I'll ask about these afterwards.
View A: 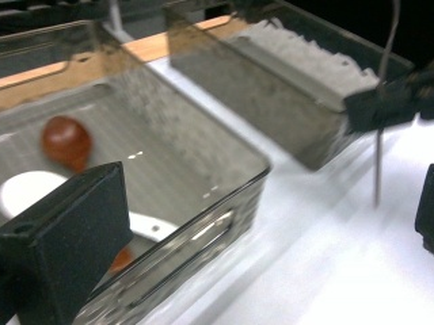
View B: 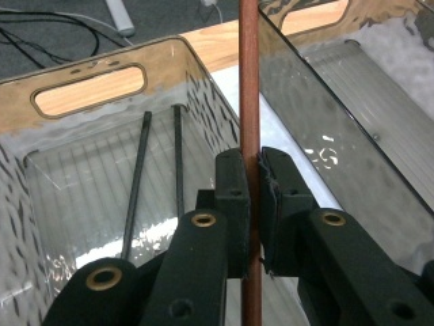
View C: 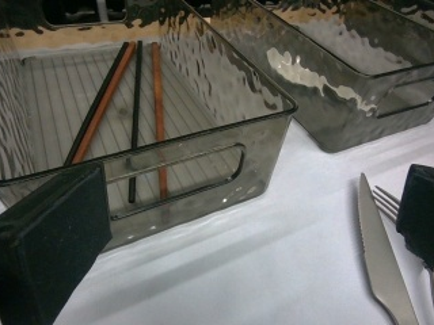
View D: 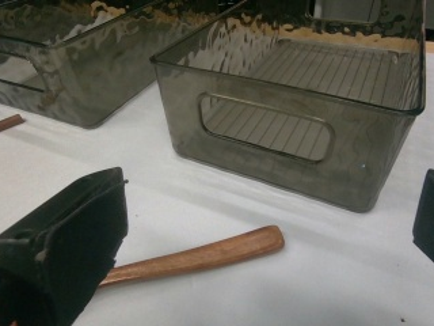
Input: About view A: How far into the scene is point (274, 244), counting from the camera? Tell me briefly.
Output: I'd say 240 millimeters.
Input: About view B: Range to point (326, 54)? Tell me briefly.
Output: Looks like 336 millimeters.
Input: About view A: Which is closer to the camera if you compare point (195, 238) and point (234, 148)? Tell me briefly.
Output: The closer one is point (195, 238).
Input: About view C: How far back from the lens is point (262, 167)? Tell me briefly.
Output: Approximately 191 millimeters.
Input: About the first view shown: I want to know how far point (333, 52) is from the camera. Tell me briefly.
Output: Close to 372 millimeters.
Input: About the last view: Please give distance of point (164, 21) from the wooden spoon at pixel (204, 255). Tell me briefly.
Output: roughly 256 millimeters
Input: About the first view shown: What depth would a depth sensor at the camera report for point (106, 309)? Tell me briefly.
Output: About 155 millimeters from the camera.
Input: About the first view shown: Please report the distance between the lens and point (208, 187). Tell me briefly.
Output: I'd estimate 274 millimeters.
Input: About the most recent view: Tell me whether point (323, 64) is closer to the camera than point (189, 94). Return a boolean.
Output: false
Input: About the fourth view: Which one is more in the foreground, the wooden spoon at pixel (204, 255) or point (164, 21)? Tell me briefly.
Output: Pretty sure it's the wooden spoon at pixel (204, 255).
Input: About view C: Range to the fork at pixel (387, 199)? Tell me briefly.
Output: The camera is 226 millimeters from the fork at pixel (387, 199).
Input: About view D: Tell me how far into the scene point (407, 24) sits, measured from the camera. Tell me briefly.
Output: Close to 321 millimeters.
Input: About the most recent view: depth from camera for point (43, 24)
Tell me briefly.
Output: About 359 millimeters.
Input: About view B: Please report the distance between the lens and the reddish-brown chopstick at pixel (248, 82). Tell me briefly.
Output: About 103 millimeters.
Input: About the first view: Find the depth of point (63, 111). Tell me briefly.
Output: 331 millimeters from the camera.
